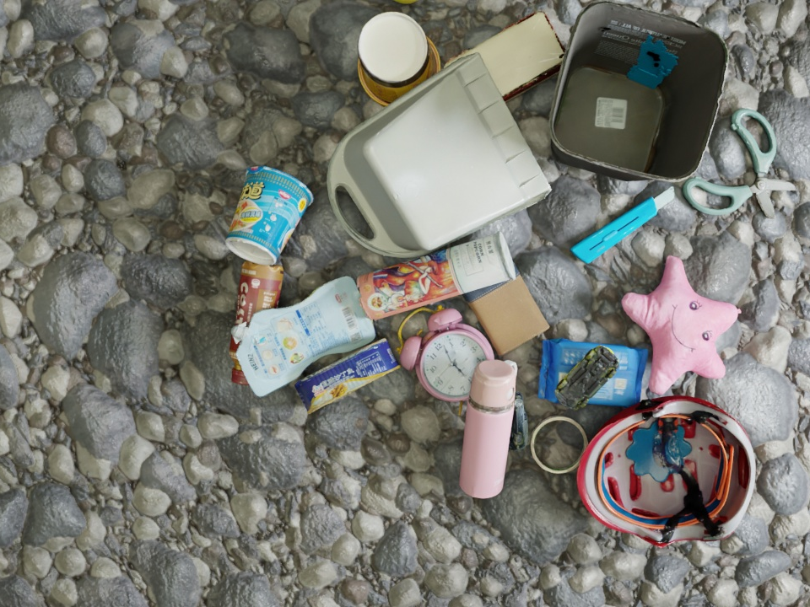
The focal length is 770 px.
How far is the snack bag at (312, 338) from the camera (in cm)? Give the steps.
Opposite edges: (240, 364), (361, 304)
True span parallel to the image plane ≈ 19.1 cm
Span in the image = √((361 − 240)² + (364 − 304)²) = 135 px
Depth = focal length × true span / span in the image = 770 × 19.1 / 135 = 108.9 cm
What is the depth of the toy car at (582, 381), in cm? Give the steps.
Opposite edges: (613, 351), (561, 404)
True span parallel to the image plane ≈ 10.5 cm
Span in the image = √((613 − 561)² + (404 − 351)²) = 74 px
Depth = focal length × true span / span in the image = 770 × 10.5 / 74 = 109.3 cm
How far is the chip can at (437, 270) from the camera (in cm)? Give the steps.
Opposite edges: (359, 301), (510, 255)
True span parallel to the image plane ≈ 22.2 cm
Span in the image = √((510 − 359)² + (301 − 255)²) = 158 px
Depth = focal length × true span / span in the image = 770 × 22.2 / 158 = 108.2 cm
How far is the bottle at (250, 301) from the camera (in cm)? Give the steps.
Opposite edges: (263, 264), (243, 385)
True span parallel to the image plane ≈ 17.4 cm
Span in the image = √((263 − 243)² + (385 − 264)²) = 123 px
Depth = focal length × true span / span in the image = 770 × 17.4 / 123 = 108.9 cm
